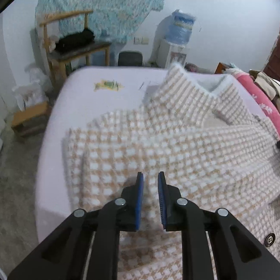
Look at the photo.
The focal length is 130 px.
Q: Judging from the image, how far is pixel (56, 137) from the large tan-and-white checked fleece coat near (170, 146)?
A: Roughly 0.176 meters
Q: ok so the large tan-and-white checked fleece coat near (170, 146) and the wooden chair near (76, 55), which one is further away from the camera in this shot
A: The wooden chair
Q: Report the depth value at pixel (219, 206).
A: Roughly 0.118 meters
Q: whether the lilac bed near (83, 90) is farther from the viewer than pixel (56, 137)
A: Yes
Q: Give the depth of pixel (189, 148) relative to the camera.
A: Roughly 0.160 meters
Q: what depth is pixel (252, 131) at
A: Roughly 0.189 meters
